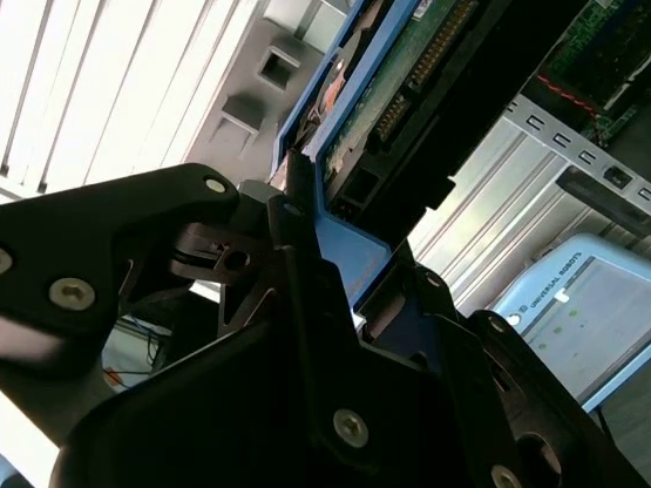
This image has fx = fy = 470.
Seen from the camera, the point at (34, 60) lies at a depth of 0.41 m.
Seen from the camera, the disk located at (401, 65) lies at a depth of 0.13 m.
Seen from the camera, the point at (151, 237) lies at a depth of 0.09 m.
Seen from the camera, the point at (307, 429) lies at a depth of 0.06 m.
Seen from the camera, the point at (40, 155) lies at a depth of 0.46 m.
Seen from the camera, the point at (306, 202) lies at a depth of 0.13 m.
